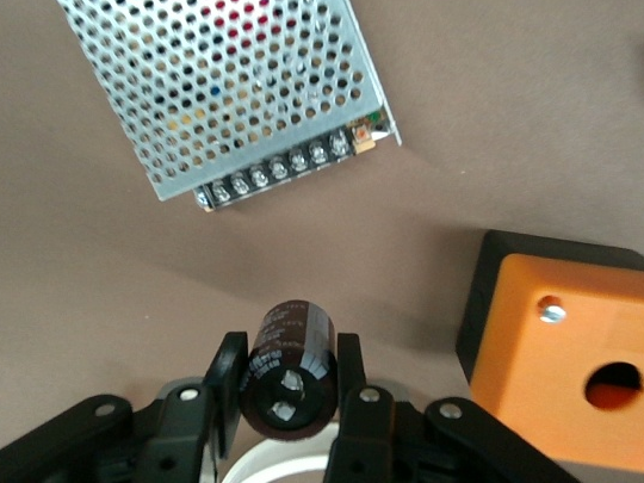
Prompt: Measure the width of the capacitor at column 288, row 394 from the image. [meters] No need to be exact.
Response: Looks like 0.03 meters.

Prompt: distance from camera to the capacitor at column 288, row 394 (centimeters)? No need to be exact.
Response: It's roughly 13 centimeters from the lens.

